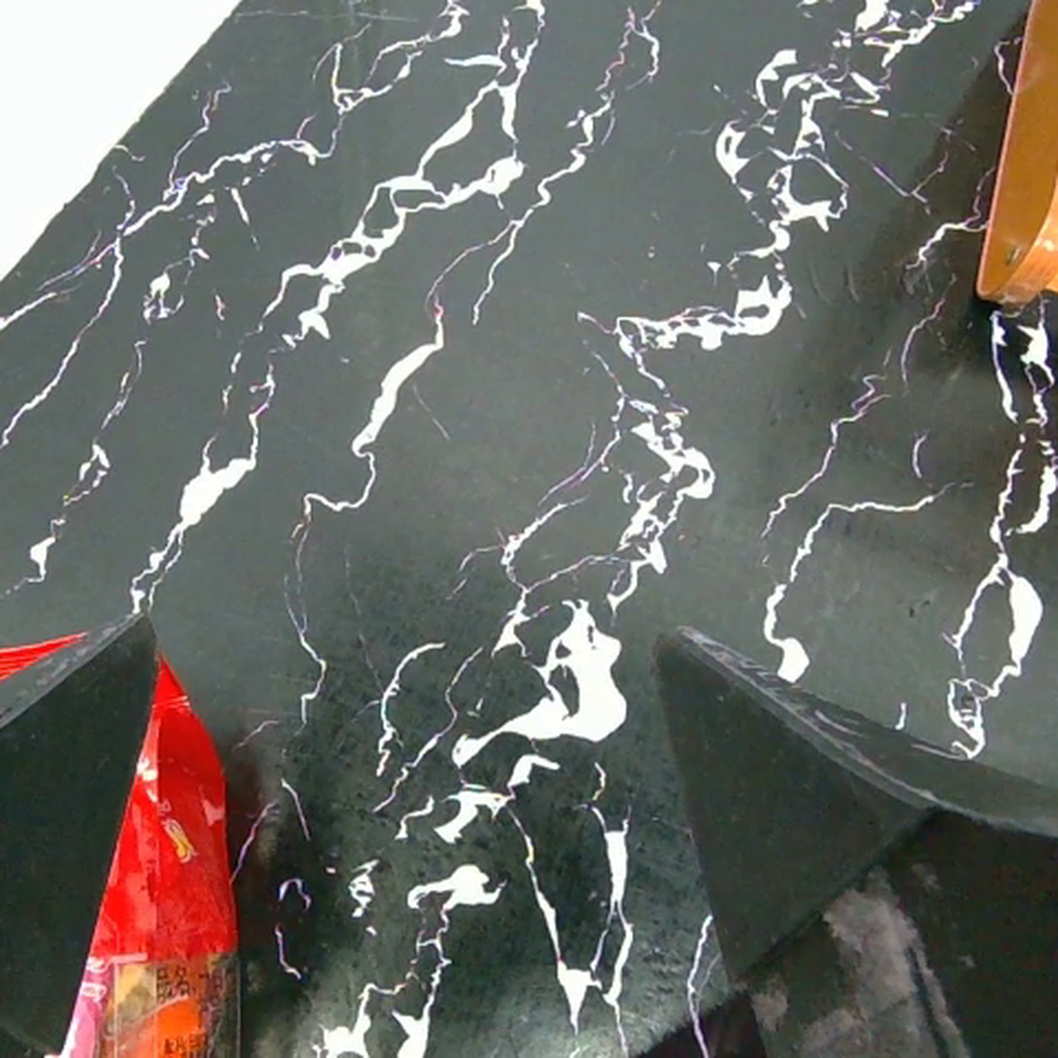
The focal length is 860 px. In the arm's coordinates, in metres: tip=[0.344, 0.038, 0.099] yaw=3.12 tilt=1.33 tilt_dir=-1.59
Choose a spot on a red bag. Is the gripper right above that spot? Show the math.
Red bag: at (159, 979)
Going straight down, the gripper lands at: (413, 759)
Gap right in the picture ≈ -0.046 m
Gap up in the picture ≈ -0.053 m
Picture right, in the arm's axes = (cos(yaw), sin(yaw)) = (cos(3.12), sin(3.12)) = (-1.000, 0.022)
Picture up, in the arm's axes = (-sin(yaw), cos(yaw)) = (-0.022, -1.000)
Move = gap right · picture right + gap up · picture up = -0.046 · (-1.000, 0.022) + (-0.053) · (-0.022, -1.000) = (0.047, 0.052) m
Target = tip + move = (0.344, 0.038) + (0.047, 0.052) = (0.391, 0.090) m
Length of the move = √(0.047² + 0.052²) = 0.070 m
Lined up (within 0.02 m)? 0.070 ≥ 0.02, so no
